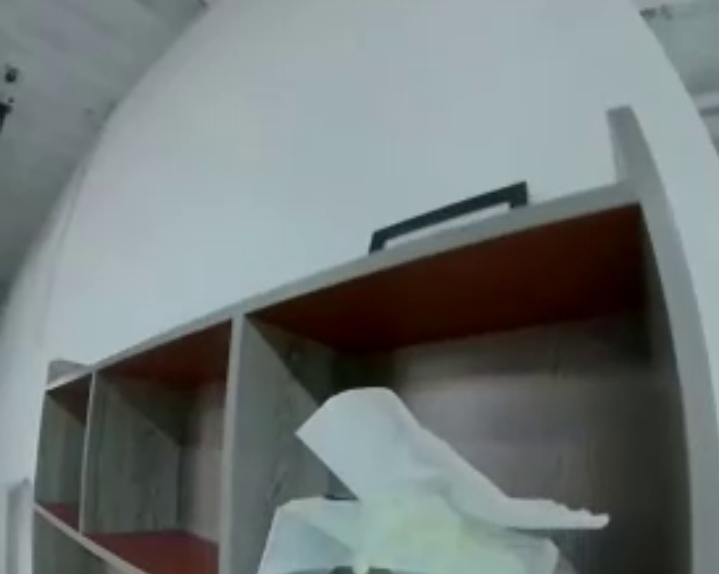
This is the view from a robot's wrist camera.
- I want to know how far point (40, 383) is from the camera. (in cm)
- 118.7 cm
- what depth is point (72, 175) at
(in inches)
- 85.1 in
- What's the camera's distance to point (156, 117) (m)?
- 1.178 m
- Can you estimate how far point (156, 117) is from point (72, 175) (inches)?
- 58.5 in
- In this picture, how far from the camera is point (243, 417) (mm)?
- 249 mm
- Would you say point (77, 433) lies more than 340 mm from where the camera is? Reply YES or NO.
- YES
